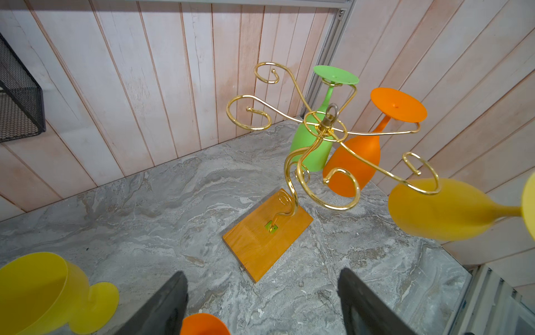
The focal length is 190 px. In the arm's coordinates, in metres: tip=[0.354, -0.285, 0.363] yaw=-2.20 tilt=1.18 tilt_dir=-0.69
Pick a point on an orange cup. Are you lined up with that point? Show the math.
Orange cup: pixel (201, 323)
Where the gripper would land if lowered straight down: (233, 330)
Error right in the picture ~ -0.047 m
Error up in the picture ~ -0.001 m
Picture right, in the arm's axes = (cos(yaw), sin(yaw)) = (cos(-2.20), sin(-2.20)) = (-0.589, -0.808)
Picture up, in the arm's axes = (-sin(yaw), cos(yaw)) = (0.808, -0.589)
Move = error right * picture right + error up * picture up = -0.047 * (-0.589, -0.808) + (-0.001) * (0.808, -0.589) = (0.027, 0.039) m
Target = tip + move = (0.354, -0.285) + (0.027, 0.039) = (0.381, -0.246) m
Distance to move = sqrt(0.027**2 + 0.039**2) = 0.047 m
Lined up (within 0.02 m)? 0.047 >= 0.02, so no
